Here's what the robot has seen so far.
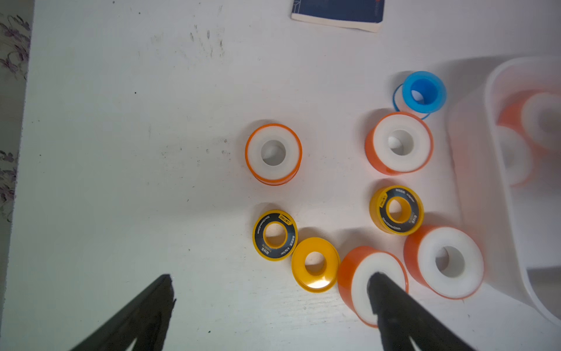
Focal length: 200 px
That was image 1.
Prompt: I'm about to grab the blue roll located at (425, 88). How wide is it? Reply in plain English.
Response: Roughly 5.8 centimeters.

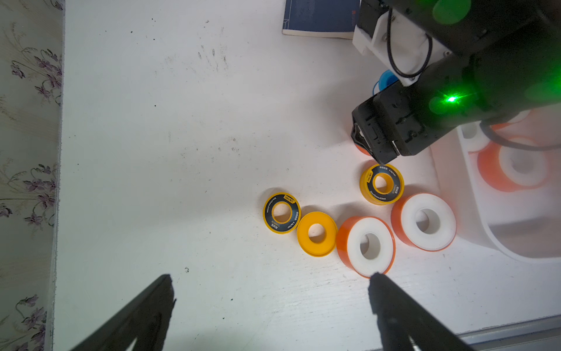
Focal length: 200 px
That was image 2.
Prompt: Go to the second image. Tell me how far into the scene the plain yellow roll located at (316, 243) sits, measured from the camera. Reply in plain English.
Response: Estimated at 26.9 centimeters.

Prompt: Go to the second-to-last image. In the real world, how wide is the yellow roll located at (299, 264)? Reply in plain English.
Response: About 5.3 centimeters across.

